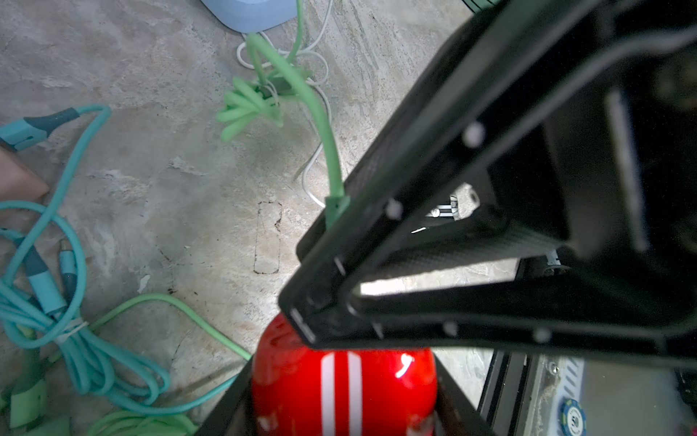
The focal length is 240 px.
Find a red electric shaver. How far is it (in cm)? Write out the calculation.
Pixel: (339, 389)
Opposite edges: (253, 375), (436, 375)
Size in pixels = 436 - 253 = 183 px
True size ≈ 5.2 cm
Distance = focal length · true size / size in pixels = 240 · 5.2 / 183 = 6.8 cm
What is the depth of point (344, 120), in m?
0.25
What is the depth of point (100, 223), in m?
0.16
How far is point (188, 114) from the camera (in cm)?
19.1
